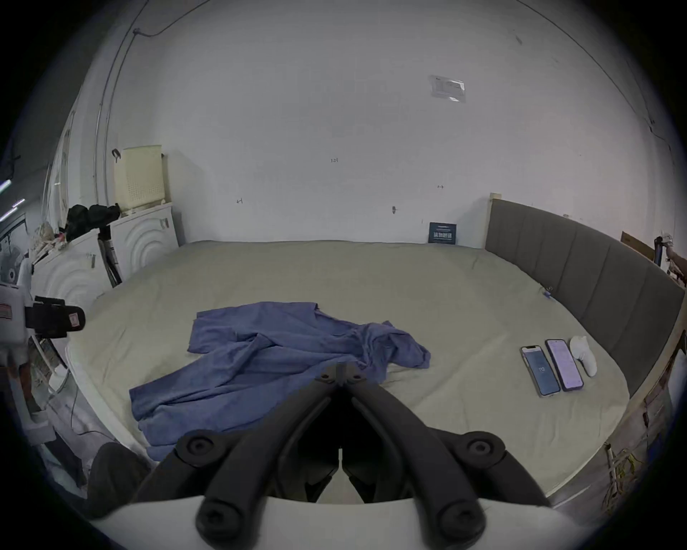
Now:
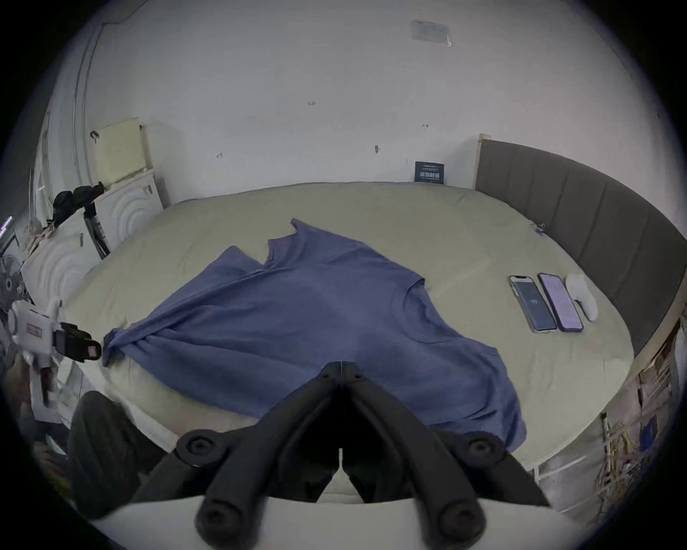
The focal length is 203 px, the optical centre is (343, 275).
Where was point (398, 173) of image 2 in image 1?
[413, 234]
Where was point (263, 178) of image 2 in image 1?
[281, 229]
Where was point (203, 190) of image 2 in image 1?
[220, 233]
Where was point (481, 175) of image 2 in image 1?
[492, 235]
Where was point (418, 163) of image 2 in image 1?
[432, 224]
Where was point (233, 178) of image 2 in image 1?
[251, 225]
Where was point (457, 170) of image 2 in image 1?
[468, 230]
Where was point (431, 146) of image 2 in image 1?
[445, 207]
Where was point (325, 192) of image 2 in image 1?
[345, 253]
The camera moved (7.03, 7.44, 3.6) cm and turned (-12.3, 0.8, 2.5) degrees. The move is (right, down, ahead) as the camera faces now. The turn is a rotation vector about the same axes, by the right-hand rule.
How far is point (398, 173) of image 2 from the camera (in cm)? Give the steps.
In image 1: (413, 234)
Lens distortion: too large to triangulate
Depth ~ 102.7 cm
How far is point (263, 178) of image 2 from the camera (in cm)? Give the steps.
In image 1: (281, 229)
Lens distortion: too large to triangulate
Depth ~ 108.9 cm
